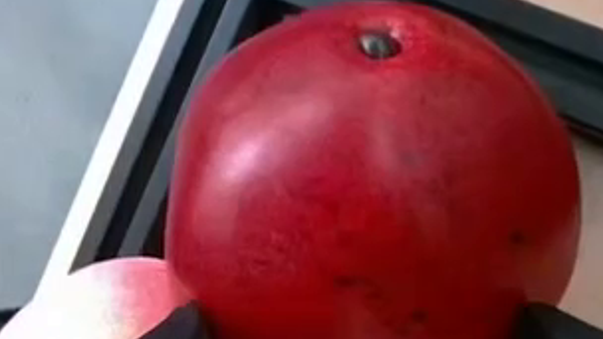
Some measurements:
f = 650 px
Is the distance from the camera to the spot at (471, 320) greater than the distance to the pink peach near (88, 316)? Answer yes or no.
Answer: no
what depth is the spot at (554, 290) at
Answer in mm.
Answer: Close to 106 millimeters.
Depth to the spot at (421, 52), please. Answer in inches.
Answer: 3.8 inches from the camera.
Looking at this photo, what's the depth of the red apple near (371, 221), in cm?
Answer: Somewhere near 9.0 centimeters.
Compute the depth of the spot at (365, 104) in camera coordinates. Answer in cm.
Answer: It's roughly 9.2 centimeters from the lens.
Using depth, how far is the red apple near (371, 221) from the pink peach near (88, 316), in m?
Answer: Roughly 0.062 meters.
